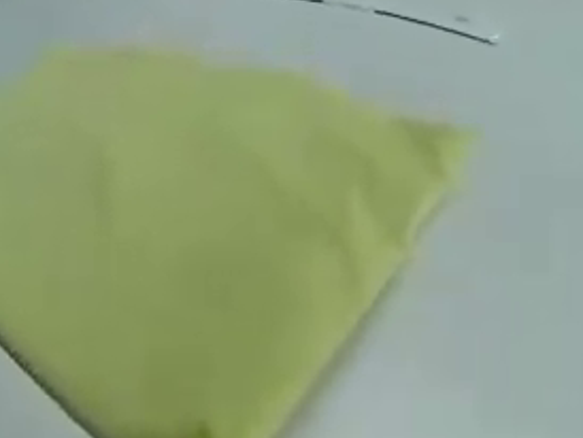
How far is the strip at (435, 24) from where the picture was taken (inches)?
It's roughly 14.8 in from the lens.
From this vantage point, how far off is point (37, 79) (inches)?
12.7 in, roughly.
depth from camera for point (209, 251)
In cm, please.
17.4 cm from the camera.
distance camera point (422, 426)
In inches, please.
Estimated at 5.0 in.
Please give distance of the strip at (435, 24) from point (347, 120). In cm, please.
Somewhere around 21.1 cm.
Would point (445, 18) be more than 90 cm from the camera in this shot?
no
